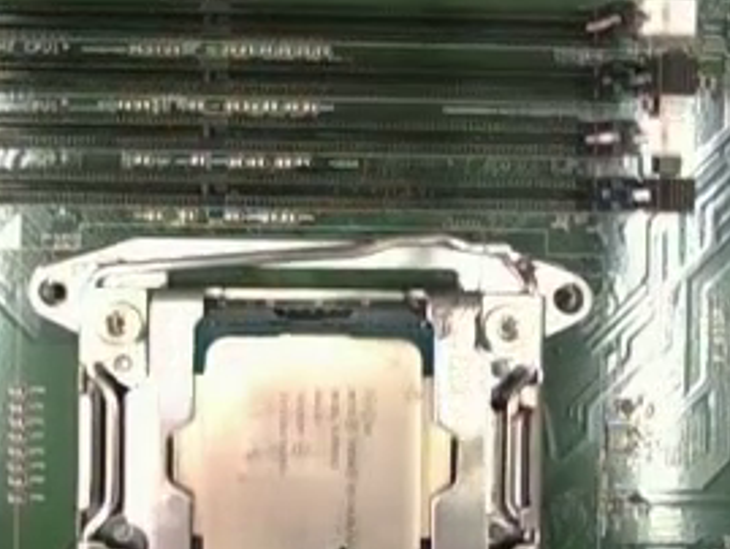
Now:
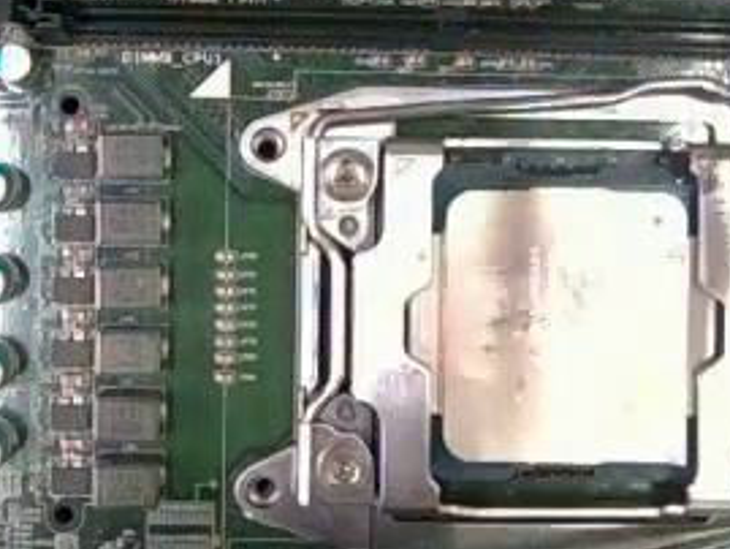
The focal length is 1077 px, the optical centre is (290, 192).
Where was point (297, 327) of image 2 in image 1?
[78, 455]
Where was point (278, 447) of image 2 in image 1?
out of view
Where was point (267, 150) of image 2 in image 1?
[52, 297]
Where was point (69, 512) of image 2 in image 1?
out of view
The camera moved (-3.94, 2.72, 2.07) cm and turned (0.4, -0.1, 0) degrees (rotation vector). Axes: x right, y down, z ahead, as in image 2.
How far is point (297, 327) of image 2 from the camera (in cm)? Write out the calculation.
In image 1: (78, 455)
Lens distortion: small
With the camera's turn undone = (78, 455) rotated by (-0.4, 0.1, 0) degrees = (80, 463)
Disparity in x = 80 - 297 = -217 px
Pixels from centre = 80 - 290 = -210 px
Depth = (focal length × move right - pixels from centre × move ahead) / disparity = (1077 × (-3.94) - (-210) × 2.07) / (-217) = (-4243.38 - (-434.7)) / (-217) = -3808.68 / (-217) = 17.6 cm
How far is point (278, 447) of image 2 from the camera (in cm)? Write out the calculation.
In image 1: out of view, so can't triangulate
Estimated depth ≈ 17.6 cm
